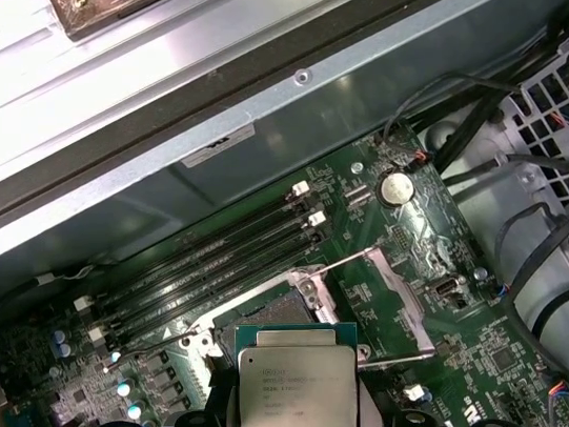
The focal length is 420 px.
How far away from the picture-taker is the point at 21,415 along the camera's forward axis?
0.244 meters

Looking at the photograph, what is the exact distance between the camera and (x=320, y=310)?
0.251m

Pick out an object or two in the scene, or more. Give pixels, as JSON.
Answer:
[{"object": "cpu cover", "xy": [415, 318]}]

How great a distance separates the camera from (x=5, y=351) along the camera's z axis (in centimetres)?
25.4

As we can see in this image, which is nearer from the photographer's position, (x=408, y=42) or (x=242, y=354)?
(x=408, y=42)

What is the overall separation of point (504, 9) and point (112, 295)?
24.7 cm

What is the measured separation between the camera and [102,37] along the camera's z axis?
0.969 ft

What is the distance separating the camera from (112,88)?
29.1 centimetres

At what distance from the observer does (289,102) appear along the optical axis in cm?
11.9

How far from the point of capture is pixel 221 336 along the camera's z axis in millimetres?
253

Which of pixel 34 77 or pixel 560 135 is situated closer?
pixel 560 135

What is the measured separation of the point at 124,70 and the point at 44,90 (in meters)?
0.059

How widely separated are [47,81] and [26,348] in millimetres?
183

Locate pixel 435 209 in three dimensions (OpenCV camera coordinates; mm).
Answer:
(96, -2, 266)

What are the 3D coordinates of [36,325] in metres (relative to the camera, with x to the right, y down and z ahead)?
(-0.158, 0.071, 0.256)

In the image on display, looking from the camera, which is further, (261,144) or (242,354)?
(261,144)

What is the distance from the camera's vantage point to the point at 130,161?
117mm

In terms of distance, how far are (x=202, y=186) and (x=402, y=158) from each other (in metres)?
0.139
